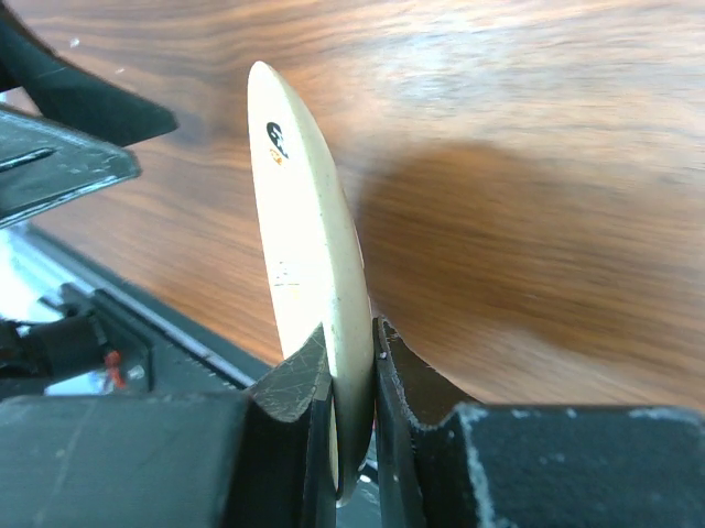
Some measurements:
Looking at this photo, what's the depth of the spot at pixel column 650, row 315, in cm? 16.6 cm.
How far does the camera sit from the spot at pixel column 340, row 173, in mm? 243 mm.
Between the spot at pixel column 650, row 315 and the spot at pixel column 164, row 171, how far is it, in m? 0.344 m.
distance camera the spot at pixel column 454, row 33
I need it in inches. 7.5 in.
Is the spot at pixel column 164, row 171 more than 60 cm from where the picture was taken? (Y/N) N.
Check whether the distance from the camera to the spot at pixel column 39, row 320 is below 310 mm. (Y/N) N.
